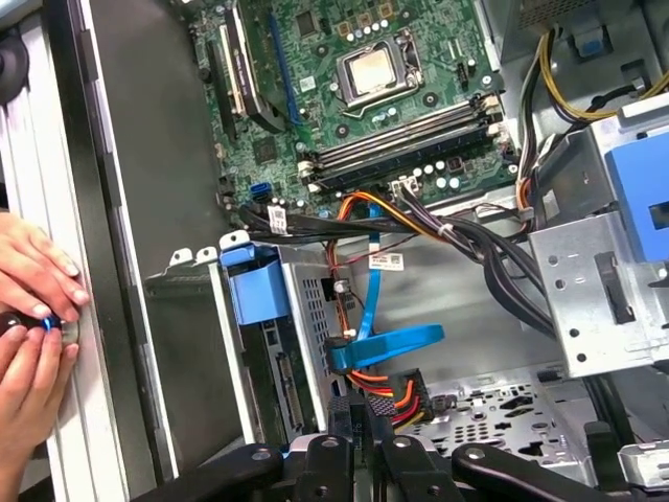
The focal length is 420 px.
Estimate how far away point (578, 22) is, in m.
0.295
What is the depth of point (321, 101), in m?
0.360
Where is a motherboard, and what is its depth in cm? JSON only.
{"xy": [338, 96], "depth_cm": 35.2}
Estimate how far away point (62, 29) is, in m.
0.237
